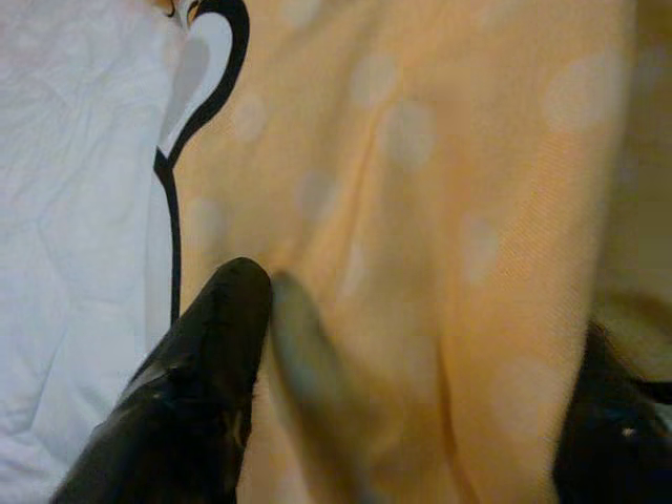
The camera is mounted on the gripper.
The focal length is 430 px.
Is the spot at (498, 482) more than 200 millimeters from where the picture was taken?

No

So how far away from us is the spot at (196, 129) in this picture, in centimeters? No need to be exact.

12 centimeters

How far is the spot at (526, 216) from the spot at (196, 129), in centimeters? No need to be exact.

9 centimeters

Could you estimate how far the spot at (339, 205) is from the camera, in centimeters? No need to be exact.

10 centimeters

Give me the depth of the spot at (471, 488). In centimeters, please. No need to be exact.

8 centimeters

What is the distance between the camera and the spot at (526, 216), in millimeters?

66 millimeters

